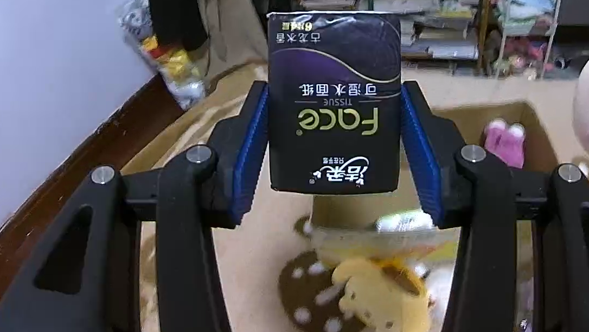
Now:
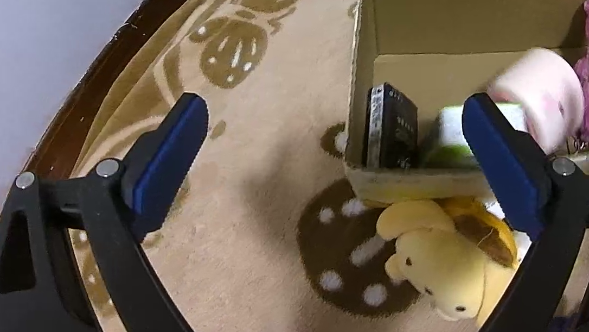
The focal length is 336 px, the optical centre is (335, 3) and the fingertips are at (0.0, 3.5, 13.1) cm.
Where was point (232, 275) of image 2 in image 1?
[231, 312]
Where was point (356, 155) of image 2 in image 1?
[320, 219]
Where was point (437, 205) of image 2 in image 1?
[371, 261]
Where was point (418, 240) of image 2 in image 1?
[359, 281]
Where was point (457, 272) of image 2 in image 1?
[384, 301]
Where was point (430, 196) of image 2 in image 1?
[367, 255]
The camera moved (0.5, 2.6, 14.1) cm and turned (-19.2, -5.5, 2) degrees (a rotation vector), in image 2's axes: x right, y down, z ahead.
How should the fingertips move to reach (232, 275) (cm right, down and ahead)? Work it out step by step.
Match in image 1: (231, 312)
Lens distortion: too large to triangulate
Depth ≈ 18.2 cm
Right of the camera ≈ -7.8 cm
Down from the camera ≈ 20.6 cm
From the fingertips = (right, down, depth) − fingertips = (-7.8, 20.6, 18.2) − (0.0, 3.5, 13.1) = (-7.8, 17.1, 5.1) cm
Between the fingers? no
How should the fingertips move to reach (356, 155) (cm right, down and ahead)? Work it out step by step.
Match in image 1: (320, 219)
Lens distortion: too large to triangulate
Depth ≈ 15.0 cm
Right of the camera ≈ 1.0 cm
Down from the camera ≈ 7.3 cm
From the fingertips = (right, down, depth) − fingertips = (1.0, 7.3, 15.0) − (0.0, 3.5, 13.1) = (1.0, 3.8, 1.9) cm
Between the fingers? no
